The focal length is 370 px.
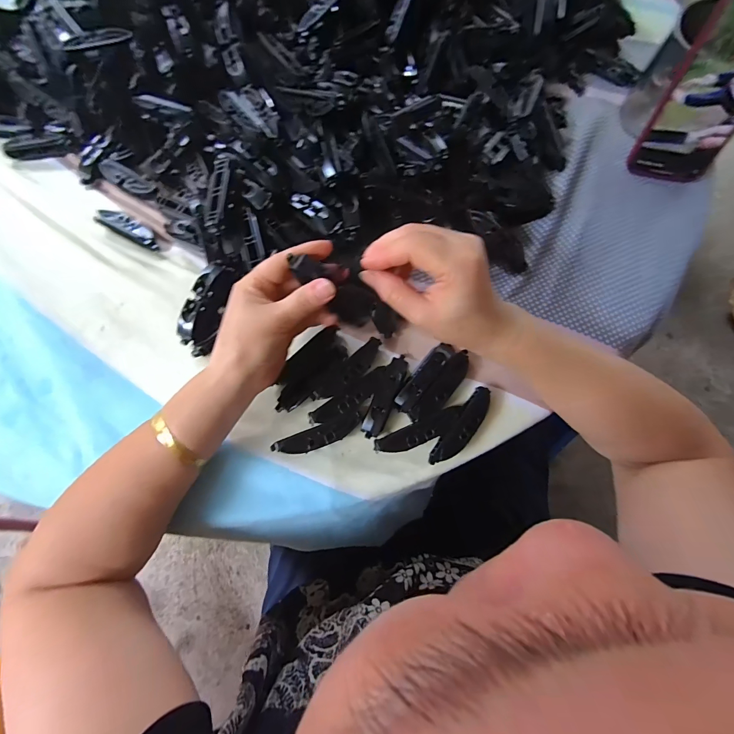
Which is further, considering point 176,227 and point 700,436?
point 176,227

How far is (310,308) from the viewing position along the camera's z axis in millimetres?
274

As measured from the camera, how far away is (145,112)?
392 millimetres

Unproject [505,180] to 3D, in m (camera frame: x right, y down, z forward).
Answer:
(0.140, -0.191, 0.392)

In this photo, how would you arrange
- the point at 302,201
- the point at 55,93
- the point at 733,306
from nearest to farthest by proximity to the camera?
the point at 302,201
the point at 55,93
the point at 733,306

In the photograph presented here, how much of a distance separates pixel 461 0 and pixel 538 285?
0.370 metres

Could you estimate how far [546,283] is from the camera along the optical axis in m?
0.377

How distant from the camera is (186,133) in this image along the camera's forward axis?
0.372m

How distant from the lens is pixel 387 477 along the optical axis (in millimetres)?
318

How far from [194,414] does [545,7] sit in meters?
0.587

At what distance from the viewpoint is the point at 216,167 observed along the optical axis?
35.5 centimetres

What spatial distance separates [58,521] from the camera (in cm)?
25.5

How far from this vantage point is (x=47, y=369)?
13.53 inches

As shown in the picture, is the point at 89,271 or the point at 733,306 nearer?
the point at 89,271

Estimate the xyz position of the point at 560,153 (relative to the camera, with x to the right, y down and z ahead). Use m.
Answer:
(0.209, -0.231, 0.419)

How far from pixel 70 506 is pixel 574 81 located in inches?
26.42

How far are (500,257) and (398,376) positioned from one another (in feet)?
0.538

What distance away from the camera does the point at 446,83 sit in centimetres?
43.3

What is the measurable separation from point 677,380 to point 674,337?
142 mm

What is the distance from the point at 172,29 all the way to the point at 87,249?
0.237 meters

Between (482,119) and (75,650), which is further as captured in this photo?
(482,119)

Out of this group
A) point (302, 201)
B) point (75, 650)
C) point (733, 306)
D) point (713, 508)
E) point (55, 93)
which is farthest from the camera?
point (733, 306)

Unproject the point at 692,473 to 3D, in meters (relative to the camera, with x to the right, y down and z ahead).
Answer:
(0.249, 0.083, 0.298)
